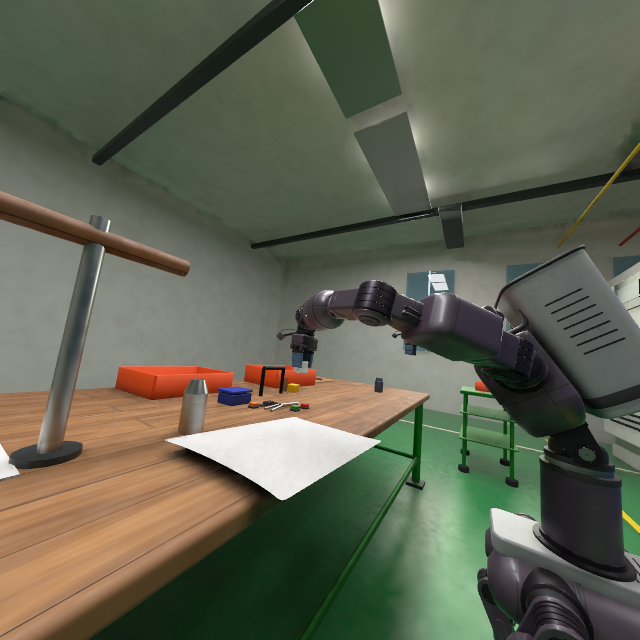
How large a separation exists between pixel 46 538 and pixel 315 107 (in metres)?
4.24

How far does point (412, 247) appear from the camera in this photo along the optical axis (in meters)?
6.70

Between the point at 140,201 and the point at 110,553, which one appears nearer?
the point at 110,553

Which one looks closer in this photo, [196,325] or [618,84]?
[618,84]

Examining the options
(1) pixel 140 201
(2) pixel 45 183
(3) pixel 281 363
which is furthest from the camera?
(3) pixel 281 363

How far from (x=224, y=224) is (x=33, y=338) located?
4.45 metres

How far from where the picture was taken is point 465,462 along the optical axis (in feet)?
8.49

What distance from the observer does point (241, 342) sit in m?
7.30

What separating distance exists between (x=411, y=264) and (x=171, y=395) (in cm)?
655.4

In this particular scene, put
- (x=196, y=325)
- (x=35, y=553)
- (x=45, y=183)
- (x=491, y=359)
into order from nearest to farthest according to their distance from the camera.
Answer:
(x=35, y=553), (x=491, y=359), (x=45, y=183), (x=196, y=325)

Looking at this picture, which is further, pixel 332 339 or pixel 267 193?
pixel 332 339

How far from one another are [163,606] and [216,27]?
14.427 feet

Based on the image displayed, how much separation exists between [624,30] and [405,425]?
16.281ft

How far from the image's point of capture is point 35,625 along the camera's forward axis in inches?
9.38

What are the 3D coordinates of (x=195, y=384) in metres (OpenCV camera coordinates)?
(-0.382, 0.198, 0.767)

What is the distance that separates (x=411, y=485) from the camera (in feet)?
7.07

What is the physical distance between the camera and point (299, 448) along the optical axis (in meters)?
0.64

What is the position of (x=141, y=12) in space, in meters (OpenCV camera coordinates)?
(-1.764, -3.038, 2.471)

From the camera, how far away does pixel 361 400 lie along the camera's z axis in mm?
1638

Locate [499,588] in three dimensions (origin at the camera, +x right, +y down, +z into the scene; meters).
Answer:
(0.475, 0.710, 0.661)

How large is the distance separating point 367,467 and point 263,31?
4.16 metres

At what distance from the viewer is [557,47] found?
7.925 feet

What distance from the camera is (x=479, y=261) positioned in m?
5.83
